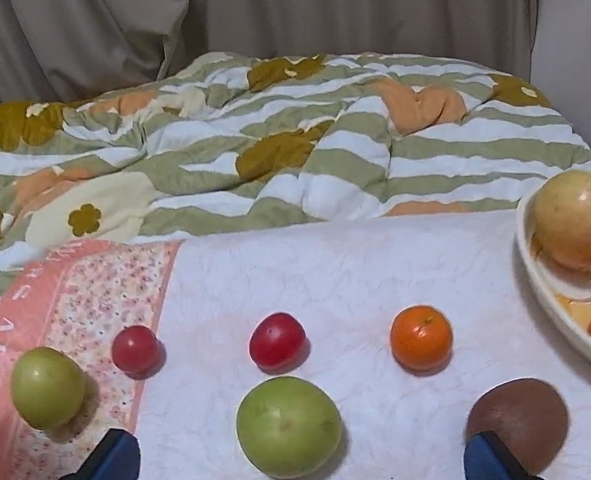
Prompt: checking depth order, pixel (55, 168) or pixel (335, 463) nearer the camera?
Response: Pixel (335, 463).

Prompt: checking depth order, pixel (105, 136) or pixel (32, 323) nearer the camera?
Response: Pixel (32, 323).

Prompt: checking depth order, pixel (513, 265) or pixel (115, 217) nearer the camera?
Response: Pixel (513, 265).

